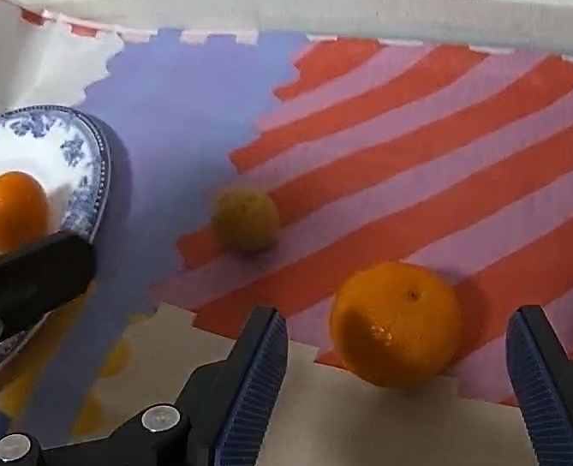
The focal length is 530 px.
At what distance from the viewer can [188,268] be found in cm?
22.9

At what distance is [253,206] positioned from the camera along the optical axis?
213mm

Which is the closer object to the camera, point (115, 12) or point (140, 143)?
point (140, 143)

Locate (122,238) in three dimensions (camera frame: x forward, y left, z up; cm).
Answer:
(25.0, 8.0, -0.4)

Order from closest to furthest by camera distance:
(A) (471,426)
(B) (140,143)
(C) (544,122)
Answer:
(A) (471,426), (C) (544,122), (B) (140,143)

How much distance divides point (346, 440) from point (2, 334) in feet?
0.366

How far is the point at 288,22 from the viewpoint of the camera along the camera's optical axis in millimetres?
313

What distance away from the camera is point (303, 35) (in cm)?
31.3

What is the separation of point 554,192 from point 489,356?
8.5cm

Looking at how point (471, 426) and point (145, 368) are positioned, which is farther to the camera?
point (145, 368)

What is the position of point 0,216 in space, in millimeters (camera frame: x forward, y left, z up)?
(234, 143, 4)

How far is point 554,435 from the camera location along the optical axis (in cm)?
7.9

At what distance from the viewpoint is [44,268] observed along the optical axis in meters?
0.127

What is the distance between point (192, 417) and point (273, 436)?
3.72 inches

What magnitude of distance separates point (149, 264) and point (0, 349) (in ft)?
0.268

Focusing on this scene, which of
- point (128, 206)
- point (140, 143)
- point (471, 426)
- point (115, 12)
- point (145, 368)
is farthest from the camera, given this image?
point (115, 12)

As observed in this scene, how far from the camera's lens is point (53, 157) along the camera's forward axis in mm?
296

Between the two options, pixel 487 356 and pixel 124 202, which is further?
pixel 124 202

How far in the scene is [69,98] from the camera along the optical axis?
353 mm

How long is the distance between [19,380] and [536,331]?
8.26 inches

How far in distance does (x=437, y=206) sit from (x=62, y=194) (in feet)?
0.636

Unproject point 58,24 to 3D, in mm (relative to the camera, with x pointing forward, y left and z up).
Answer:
(376, 192, 159)

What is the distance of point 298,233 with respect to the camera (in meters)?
0.228
